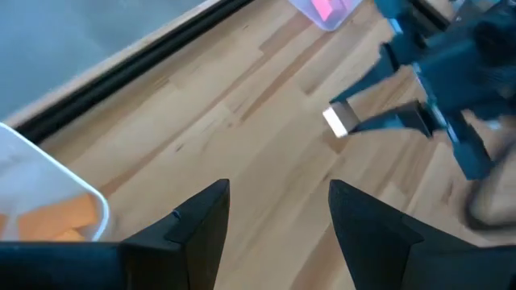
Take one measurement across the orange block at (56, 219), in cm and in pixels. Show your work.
Actual size ≈ 2.9 cm
Opposite edges: (52, 205), (61, 232)
Size in the image = √((61 - 52)² + (232 - 205)²) = 28 px
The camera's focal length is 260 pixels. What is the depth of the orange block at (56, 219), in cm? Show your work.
Distance = focal length × actual size / size in the image = 260 × 2.9 / 28 = 26.9 cm
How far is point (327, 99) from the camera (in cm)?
42.3
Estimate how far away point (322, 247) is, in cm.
33.7
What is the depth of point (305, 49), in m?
0.446
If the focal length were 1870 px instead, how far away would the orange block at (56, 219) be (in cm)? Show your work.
Distance = focal length × actual size / size in the image = 1870 × 2.9 / 28 = 193.7 cm
